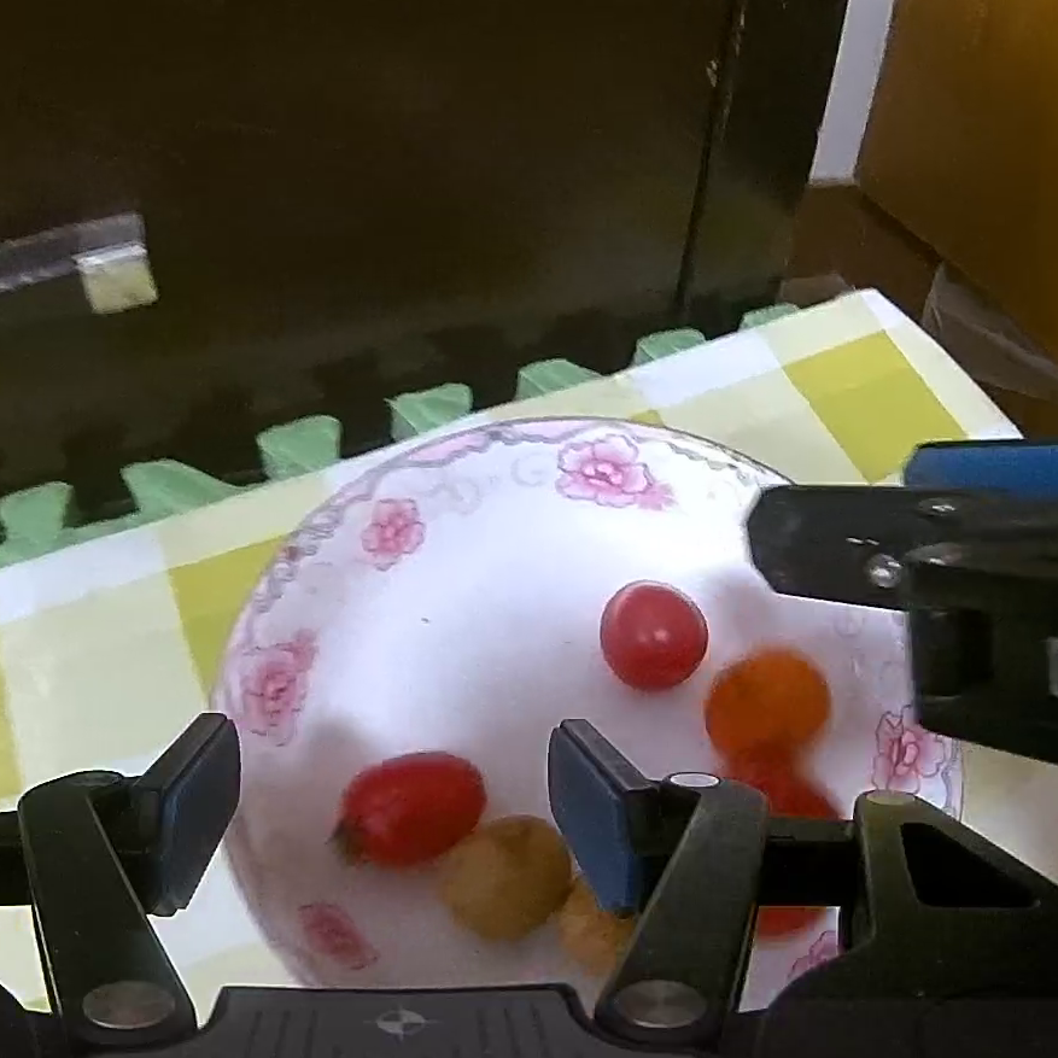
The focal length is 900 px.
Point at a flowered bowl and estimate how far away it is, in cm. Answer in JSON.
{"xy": [432, 611], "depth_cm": 24.9}
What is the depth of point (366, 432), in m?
0.31
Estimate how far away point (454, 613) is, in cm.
24.9
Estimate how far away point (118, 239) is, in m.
0.23
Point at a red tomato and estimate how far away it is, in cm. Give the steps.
Position in the image: (653, 627)
Endpoints: (614, 673), (689, 598)
Apparent size = √((689 - 614)² + (673 - 598)²) = 106 px
True size ≈ 2.8 cm
Distance = focal length × true size / apparent size = 900 × 2.8 / 106 = 23.8 cm
